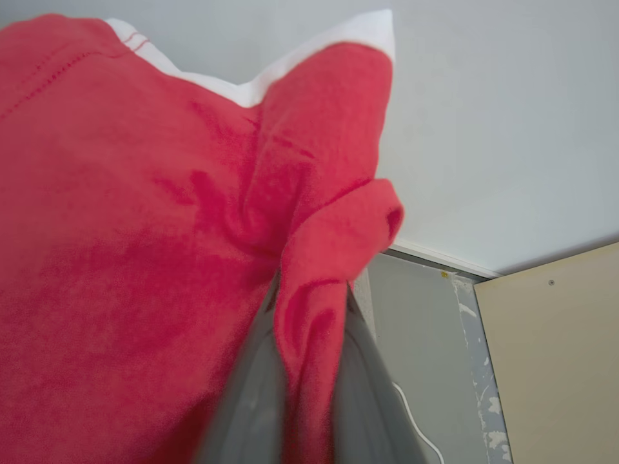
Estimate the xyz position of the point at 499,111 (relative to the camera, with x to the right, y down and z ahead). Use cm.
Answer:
(24.6, -15.7, 41.2)

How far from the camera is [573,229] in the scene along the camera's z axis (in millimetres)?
660

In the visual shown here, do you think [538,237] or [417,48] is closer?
[417,48]

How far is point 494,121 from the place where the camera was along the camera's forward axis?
425 millimetres

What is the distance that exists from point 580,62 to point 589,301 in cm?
57.8

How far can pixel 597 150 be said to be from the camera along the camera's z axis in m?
0.468

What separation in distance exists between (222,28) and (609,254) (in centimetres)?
88.4

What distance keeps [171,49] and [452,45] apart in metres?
0.293

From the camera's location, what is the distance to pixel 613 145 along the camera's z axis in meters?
0.459

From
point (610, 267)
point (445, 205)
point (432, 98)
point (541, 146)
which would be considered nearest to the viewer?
point (432, 98)

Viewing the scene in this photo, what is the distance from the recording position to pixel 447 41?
33.9cm

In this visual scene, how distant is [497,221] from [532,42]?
0.366m

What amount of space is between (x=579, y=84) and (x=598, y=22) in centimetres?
7.6

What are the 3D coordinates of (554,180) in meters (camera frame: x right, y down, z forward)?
(0.415, -0.088, 0.525)

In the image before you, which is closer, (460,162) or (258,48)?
(258,48)

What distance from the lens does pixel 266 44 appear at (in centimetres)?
33.7

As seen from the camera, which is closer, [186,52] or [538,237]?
[186,52]

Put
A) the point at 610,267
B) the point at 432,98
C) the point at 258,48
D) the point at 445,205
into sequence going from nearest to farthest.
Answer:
the point at 258,48
the point at 432,98
the point at 445,205
the point at 610,267

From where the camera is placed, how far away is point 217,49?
339mm

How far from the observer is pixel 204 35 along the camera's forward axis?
328 mm

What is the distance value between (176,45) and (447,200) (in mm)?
462

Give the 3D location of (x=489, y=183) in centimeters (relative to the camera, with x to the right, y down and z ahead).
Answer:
(30.2, -8.1, 52.9)

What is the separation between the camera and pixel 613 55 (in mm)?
348
